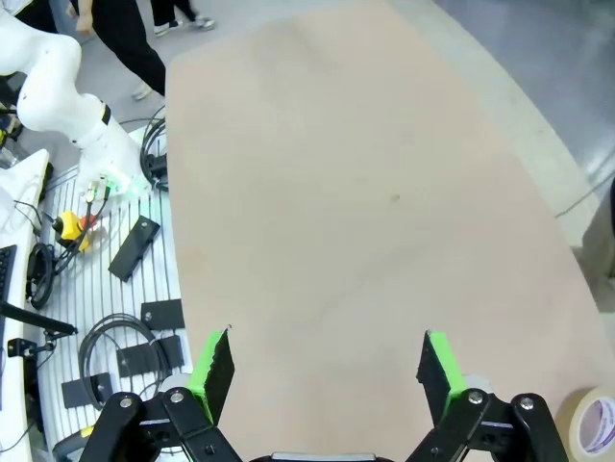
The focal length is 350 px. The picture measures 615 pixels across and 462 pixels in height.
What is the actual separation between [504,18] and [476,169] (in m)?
2.45

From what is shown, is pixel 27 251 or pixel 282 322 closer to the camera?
pixel 282 322

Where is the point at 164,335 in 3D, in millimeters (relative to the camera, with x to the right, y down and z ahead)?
(-282, 188, 623)

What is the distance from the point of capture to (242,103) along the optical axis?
2.115 feet

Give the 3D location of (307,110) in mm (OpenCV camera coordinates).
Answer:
(-1, -238, 612)

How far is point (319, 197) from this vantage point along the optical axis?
20.90 inches

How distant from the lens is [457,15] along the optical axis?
6.557 feet

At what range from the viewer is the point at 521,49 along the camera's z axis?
179.9 centimetres

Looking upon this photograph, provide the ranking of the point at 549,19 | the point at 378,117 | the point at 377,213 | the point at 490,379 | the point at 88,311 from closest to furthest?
1. the point at 490,379
2. the point at 377,213
3. the point at 378,117
4. the point at 88,311
5. the point at 549,19

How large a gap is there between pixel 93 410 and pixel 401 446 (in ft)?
2.02

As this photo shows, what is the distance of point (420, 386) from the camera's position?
40.3 centimetres

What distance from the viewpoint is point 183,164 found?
1.986 feet

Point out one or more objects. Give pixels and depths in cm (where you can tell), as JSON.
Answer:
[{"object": "floor", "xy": [110, 77], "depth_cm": 228.4}, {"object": "tape roll", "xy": [594, 423]}]

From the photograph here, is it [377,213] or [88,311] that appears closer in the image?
[377,213]

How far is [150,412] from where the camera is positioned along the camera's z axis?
89mm

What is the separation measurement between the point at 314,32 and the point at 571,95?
1.91 m

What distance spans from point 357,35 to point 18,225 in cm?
103.5

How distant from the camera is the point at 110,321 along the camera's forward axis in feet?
2.05
